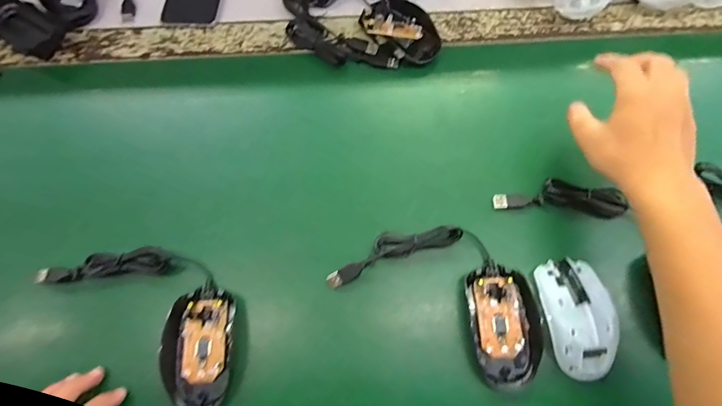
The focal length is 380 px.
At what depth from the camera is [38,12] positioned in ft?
1.524

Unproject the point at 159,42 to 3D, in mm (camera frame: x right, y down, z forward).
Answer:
(-241, -192, 453)

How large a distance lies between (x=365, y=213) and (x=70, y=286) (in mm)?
390

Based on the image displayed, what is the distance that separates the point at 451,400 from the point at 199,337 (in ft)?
1.367

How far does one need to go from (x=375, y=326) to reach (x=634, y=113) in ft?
1.522

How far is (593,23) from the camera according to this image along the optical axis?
0.464 meters

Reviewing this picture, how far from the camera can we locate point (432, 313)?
2.013ft

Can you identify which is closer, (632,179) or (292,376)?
(632,179)

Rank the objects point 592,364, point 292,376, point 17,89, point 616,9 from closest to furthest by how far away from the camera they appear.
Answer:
1. point 592,364
2. point 17,89
3. point 616,9
4. point 292,376

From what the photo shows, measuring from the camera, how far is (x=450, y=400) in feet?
1.914

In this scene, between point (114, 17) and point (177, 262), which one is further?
point (114, 17)

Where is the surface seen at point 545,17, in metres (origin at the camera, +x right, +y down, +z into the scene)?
(0.227, -0.228, 0.465)

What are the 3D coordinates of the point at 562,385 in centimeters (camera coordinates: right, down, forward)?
(28.5, 25.8, 53.5)

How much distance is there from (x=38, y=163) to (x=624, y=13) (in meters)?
0.738

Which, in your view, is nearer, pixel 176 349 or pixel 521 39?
pixel 176 349

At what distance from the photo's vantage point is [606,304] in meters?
0.335

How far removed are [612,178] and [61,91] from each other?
0.571 metres

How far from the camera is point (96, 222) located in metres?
0.506

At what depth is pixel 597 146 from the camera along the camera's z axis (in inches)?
12.56

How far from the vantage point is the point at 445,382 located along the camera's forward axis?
1.946ft

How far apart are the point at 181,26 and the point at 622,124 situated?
0.477m

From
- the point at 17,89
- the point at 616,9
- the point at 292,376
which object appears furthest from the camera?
the point at 292,376

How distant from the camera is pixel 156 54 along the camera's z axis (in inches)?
17.73
